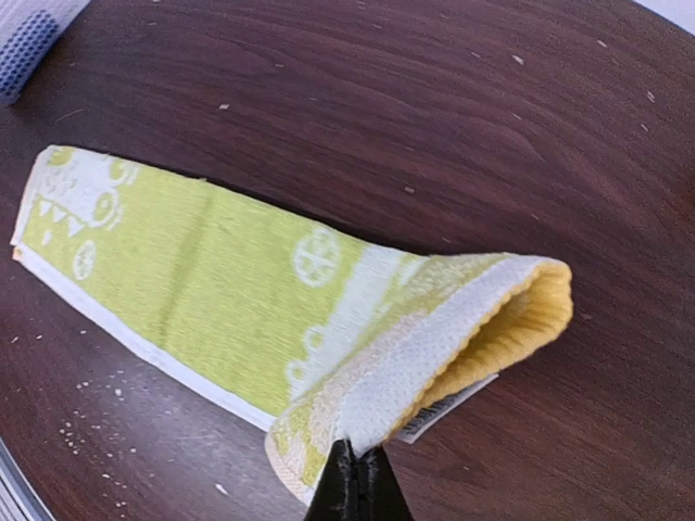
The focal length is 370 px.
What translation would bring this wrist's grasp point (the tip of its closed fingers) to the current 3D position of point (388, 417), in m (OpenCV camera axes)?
(0.007, -0.017, -0.011)

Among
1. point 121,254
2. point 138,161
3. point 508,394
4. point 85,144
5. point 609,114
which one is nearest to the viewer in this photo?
point 508,394

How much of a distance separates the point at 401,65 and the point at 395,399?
234 mm

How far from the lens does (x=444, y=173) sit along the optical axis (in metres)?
0.215

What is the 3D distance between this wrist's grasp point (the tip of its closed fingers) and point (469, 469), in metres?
0.121

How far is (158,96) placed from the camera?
0.278 m

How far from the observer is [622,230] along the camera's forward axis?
7.35 inches

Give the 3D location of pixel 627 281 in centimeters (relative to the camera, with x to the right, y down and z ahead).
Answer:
(16.6, 1.4, 18.0)

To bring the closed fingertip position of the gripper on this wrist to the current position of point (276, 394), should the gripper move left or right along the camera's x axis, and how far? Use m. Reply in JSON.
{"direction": "left", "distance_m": 0.045}

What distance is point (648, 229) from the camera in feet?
0.601

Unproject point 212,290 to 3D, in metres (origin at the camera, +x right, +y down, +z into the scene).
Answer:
(-0.087, 0.020, 0.216)

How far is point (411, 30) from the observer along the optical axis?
9.68 inches

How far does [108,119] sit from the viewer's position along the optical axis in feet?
0.939

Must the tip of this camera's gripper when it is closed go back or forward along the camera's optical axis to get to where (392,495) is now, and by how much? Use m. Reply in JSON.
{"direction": "back", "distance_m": 0.029}

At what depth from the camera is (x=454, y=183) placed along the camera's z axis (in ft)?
0.696

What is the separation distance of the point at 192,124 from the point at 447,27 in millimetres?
214

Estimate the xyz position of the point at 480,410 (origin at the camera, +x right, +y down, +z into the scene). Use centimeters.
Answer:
(6.9, 8.3, 18.1)

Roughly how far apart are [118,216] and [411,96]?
235 mm

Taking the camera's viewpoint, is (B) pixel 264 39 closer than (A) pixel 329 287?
No

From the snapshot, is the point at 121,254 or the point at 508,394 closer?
the point at 508,394

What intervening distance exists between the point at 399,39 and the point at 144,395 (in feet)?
1.046

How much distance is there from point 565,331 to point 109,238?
0.322 metres

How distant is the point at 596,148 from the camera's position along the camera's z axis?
20.1 cm

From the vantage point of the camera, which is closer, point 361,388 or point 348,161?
point 361,388

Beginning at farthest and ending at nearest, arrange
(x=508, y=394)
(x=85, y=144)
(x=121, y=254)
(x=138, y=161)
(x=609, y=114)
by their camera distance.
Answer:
(x=85, y=144), (x=138, y=161), (x=121, y=254), (x=609, y=114), (x=508, y=394)

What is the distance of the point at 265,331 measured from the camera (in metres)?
0.203

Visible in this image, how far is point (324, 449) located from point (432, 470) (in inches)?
4.88
